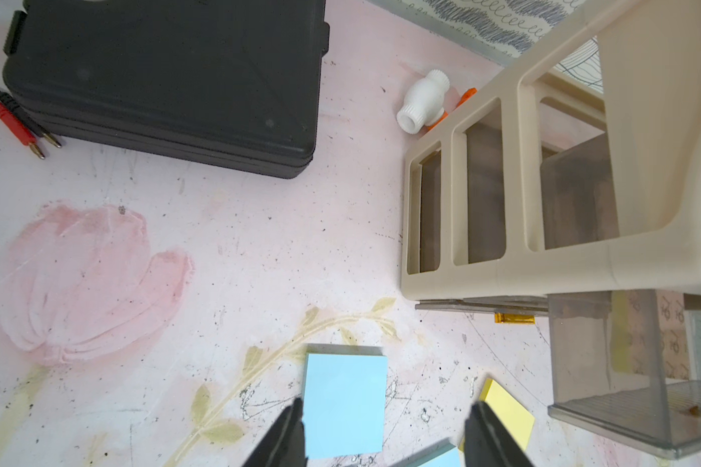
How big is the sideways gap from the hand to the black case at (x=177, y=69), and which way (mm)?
Left by 143 millimeters.
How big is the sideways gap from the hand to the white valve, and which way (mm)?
Right by 38 millimeters.
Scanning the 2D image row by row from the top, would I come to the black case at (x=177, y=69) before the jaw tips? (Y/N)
Y.
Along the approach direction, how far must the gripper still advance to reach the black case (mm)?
Around 192 millimeters.
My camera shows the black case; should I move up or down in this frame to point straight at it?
Up.
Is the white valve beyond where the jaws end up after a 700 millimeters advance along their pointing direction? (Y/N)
N.
